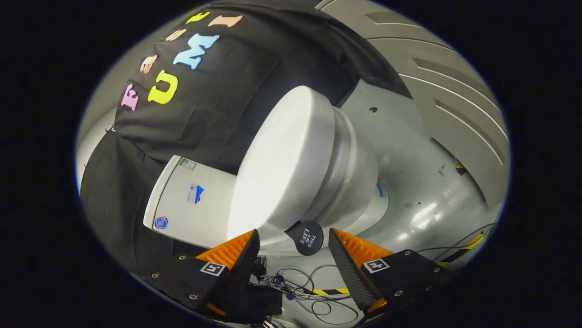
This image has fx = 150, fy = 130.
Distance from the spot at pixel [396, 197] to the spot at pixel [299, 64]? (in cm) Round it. ~100 centimeters
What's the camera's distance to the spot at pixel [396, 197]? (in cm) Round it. ~43 centimeters
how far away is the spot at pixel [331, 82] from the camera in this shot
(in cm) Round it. ~84 centimeters
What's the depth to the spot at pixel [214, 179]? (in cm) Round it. ~51 centimeters
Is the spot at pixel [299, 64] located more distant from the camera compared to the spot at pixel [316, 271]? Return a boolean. True
